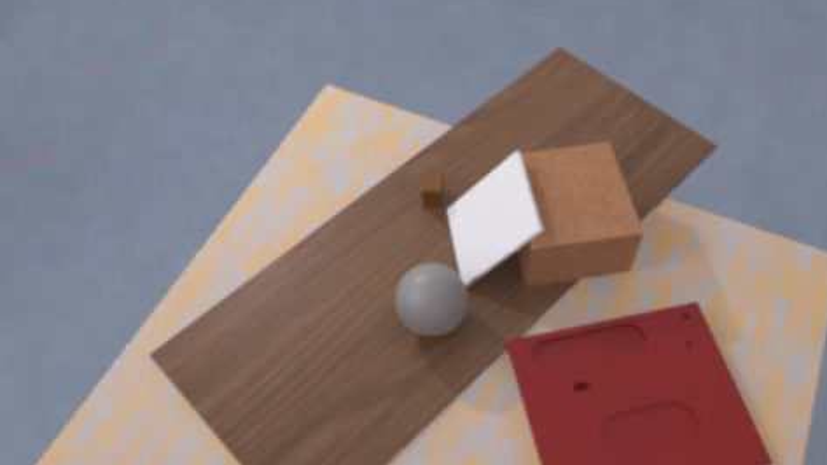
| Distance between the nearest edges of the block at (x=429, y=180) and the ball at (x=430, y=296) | 0.09 metres |
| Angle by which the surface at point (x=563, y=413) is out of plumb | 90 degrees |
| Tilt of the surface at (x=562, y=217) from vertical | 90 degrees |
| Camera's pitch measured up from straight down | 34 degrees |
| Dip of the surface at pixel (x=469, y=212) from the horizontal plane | 49 degrees |
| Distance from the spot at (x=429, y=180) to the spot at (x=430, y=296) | 0.16 metres |
